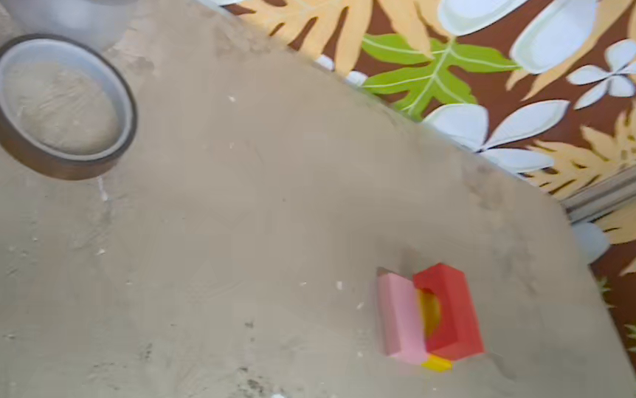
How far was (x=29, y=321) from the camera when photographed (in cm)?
22.6

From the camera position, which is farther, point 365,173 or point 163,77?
point 365,173

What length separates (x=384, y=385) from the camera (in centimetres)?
38.2

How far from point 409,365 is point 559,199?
562 mm

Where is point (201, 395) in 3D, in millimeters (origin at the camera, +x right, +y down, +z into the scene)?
(-67, 102, 275)

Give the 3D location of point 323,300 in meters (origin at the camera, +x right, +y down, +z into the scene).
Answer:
(0.001, 0.069, 0.376)

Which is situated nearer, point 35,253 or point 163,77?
point 35,253

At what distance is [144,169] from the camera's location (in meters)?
0.314

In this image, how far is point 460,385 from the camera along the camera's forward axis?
0.445m

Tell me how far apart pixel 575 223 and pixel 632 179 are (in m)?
0.097

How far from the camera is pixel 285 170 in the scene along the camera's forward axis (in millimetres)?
414

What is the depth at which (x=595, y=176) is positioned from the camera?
0.826m

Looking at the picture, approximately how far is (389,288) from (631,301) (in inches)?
21.02

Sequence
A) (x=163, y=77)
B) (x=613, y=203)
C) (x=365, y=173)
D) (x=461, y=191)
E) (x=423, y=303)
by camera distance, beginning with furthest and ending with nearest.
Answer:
1. (x=613, y=203)
2. (x=461, y=191)
3. (x=365, y=173)
4. (x=423, y=303)
5. (x=163, y=77)

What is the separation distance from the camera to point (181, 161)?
33.9cm

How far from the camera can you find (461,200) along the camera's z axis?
23.61 inches

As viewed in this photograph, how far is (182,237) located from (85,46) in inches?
5.29
